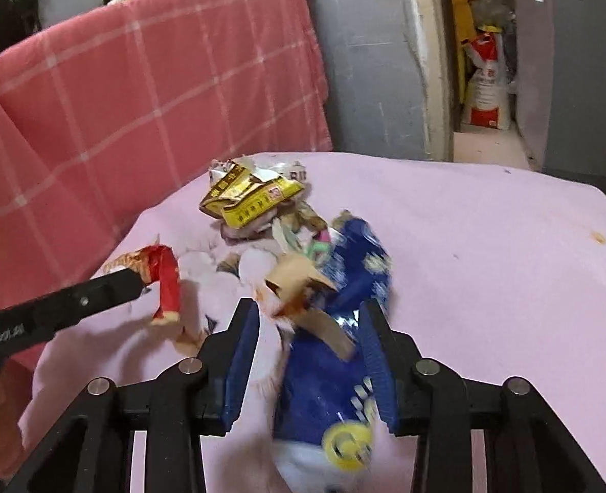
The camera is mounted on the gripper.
- Find the depth of the torn brown paper scrap at (301, 287). Answer in mm.
= 157
- is the blue snack bag at (337, 375) nearer to camera compared to point (475, 184)
= yes
- need distance the blue snack bag at (337, 375) to the torn brown paper scrap at (301, 287)
Answer in mm.
= 49
- Is point (516, 259) farther from the camera than point (431, 242), or is it the other way around?
= point (431, 242)
